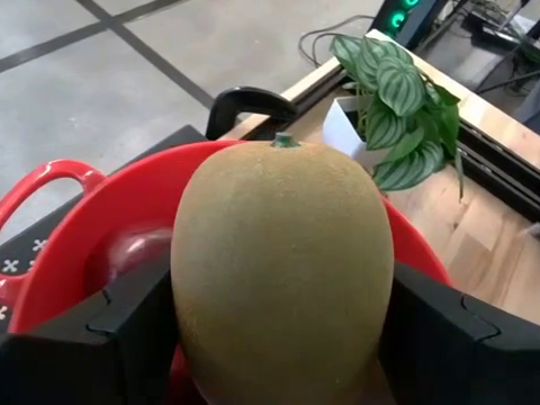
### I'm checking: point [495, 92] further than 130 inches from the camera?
no

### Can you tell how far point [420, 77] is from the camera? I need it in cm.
Maybe 36.0 centimetres.

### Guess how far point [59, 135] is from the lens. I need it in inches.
Its depth is about 51.2 inches.

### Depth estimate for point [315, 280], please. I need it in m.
0.075 metres or so.

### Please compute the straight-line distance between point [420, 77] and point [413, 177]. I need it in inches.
About 3.8 inches apart.

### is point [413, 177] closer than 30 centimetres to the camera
no

